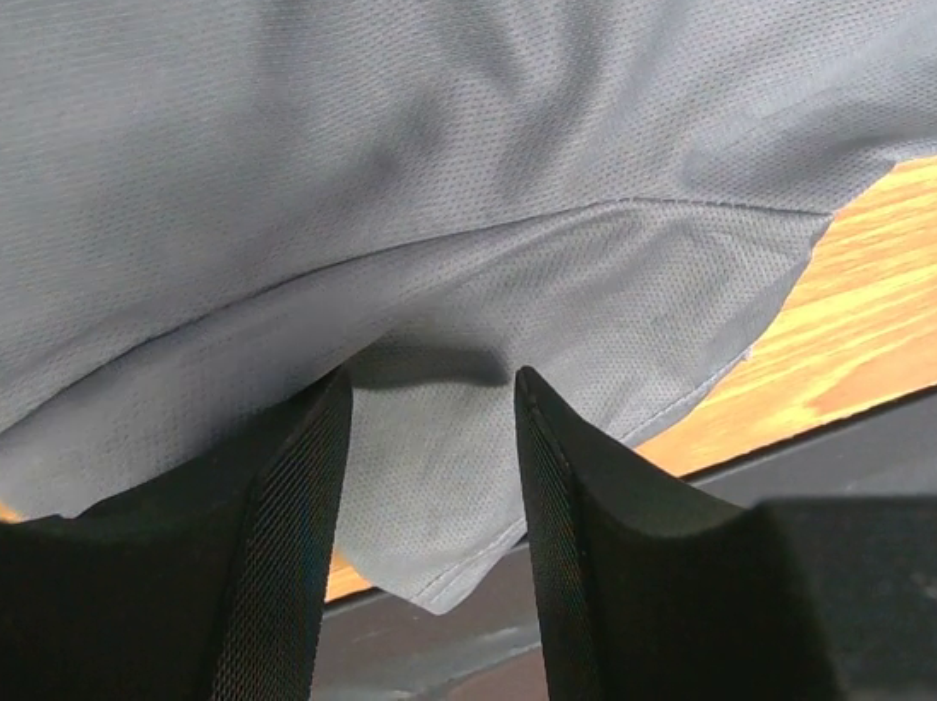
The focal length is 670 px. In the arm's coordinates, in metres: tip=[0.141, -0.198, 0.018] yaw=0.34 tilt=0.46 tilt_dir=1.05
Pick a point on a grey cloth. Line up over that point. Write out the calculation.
Grey cloth: pixel (250, 137)
Spot straight below the gripper: (415, 358)
Error right in the image ≈ -0.027 m
Error up in the image ≈ 0.057 m
Image right, in the arm's axes = (cos(yaw), sin(yaw)) = (cos(0.34), sin(0.34)) = (0.943, 0.333)
Image up, in the arm's axes = (-sin(yaw), cos(yaw)) = (-0.333, 0.943)
Move = error right × image right + error up × image up = -0.027 × (0.943, 0.333) + 0.057 × (-0.333, 0.943) = (-0.044, 0.045) m
Target = tip + move = (0.141, -0.198) + (-0.044, 0.045) = (0.097, -0.153) m
Distance to move = √((-0.044)² + 0.045²) = 0.063 m
Already lined up (within 0.02 m)? 0.063 ≥ 0.02, so no
